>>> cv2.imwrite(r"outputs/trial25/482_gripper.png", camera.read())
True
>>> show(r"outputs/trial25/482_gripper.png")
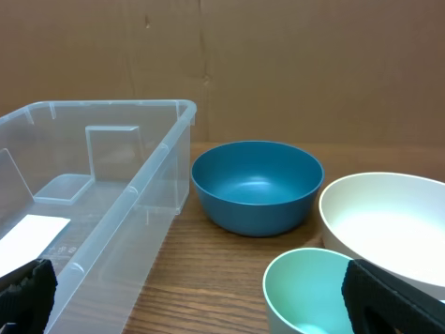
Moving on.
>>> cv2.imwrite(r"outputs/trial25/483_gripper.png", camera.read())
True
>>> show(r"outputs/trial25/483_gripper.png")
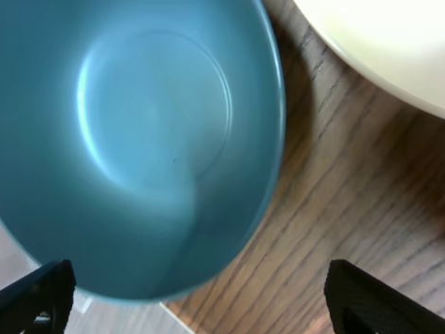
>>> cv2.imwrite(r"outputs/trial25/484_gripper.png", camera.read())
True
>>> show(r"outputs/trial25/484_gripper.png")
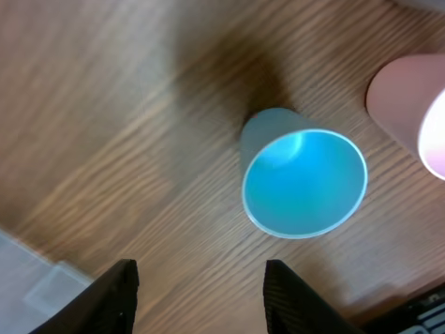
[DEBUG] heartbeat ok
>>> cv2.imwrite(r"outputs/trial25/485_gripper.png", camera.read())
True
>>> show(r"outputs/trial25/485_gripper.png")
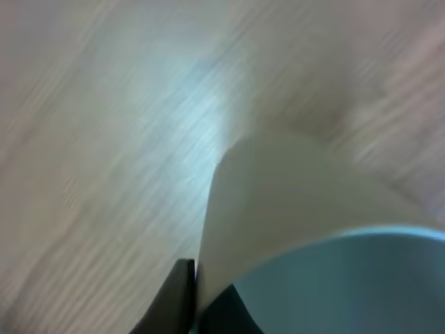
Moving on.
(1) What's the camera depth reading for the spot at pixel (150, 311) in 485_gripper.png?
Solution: 62 mm or so.
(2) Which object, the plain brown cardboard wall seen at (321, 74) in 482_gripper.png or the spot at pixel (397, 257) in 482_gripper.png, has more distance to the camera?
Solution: I'd go with the plain brown cardboard wall seen at (321, 74) in 482_gripper.png.
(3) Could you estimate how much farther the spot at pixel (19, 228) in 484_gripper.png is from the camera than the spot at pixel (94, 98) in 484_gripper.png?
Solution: I'd say 45 mm.
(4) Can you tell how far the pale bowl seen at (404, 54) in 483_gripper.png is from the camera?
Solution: Maybe 132 mm.
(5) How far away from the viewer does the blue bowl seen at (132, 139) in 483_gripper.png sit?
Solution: Looks like 189 mm.
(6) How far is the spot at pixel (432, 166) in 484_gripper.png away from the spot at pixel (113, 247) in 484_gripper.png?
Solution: Estimated: 273 mm.
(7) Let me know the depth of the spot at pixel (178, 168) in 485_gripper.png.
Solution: Depth: 267 mm.
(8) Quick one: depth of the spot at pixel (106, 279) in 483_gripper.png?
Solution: 148 mm, roughly.
